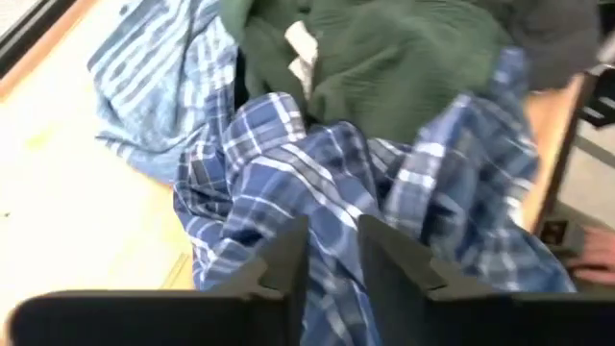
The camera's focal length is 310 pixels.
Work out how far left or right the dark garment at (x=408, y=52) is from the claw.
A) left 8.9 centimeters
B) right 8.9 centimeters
B

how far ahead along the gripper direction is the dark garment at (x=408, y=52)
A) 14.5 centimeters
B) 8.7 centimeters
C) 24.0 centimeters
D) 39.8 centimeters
C

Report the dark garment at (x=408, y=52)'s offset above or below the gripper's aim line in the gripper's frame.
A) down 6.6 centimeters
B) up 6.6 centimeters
B

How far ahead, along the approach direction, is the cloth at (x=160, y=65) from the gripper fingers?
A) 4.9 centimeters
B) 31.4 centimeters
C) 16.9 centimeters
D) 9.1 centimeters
B

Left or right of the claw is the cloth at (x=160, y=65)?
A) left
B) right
A

